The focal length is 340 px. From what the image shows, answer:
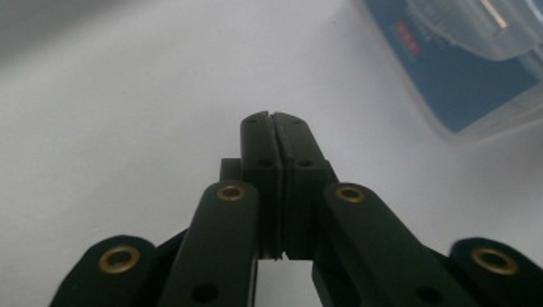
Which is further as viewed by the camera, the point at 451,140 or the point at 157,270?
the point at 451,140

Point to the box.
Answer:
(481, 33)

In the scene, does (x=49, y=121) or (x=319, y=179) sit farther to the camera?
(x=49, y=121)

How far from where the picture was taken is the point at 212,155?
5.69 inches

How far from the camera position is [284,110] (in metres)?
0.159

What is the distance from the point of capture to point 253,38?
0.172m

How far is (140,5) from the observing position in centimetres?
16.7

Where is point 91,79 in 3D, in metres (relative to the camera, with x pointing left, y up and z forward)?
(0.081, 0.034, 0.147)

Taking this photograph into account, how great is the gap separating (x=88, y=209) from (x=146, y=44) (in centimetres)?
8.1

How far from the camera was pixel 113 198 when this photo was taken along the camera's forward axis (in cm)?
13.0

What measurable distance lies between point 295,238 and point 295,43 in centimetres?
12.0

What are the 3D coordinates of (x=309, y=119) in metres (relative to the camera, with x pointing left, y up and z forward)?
(-0.018, 0.016, 0.160)

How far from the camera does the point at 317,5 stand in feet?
0.620

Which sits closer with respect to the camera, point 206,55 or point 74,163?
point 74,163

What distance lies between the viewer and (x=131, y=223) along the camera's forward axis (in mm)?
128

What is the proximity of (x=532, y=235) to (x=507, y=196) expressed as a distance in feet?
0.062

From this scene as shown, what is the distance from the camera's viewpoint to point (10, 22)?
149 mm

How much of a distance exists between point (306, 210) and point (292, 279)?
58 mm
